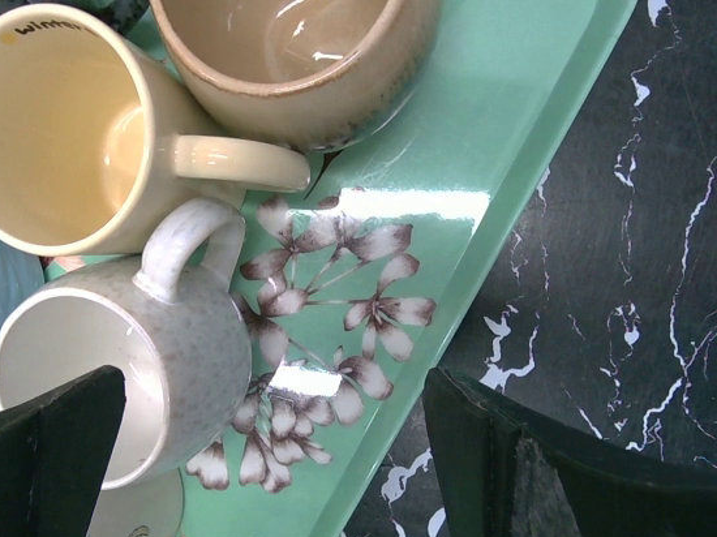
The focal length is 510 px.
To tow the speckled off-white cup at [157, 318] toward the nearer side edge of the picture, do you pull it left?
Yes
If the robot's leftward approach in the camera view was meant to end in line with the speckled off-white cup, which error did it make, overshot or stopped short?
Stopped short
